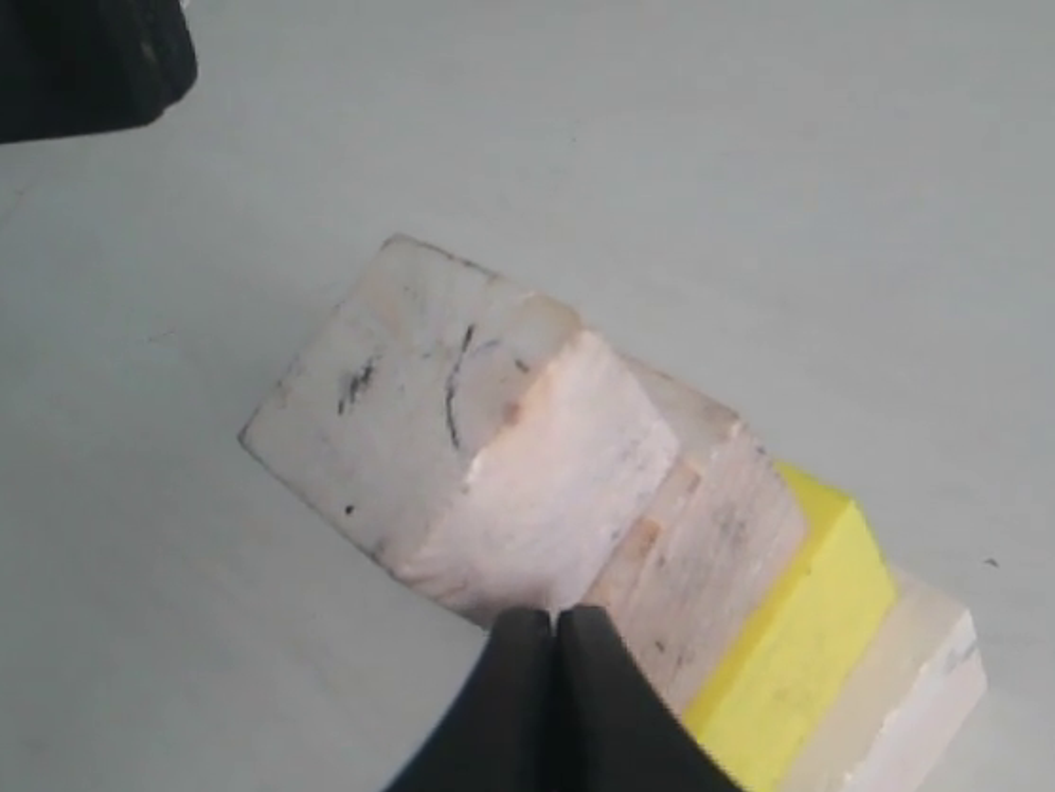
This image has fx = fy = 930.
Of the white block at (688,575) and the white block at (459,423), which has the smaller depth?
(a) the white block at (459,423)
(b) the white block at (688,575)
a

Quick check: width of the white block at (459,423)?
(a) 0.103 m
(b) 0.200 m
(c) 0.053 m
c

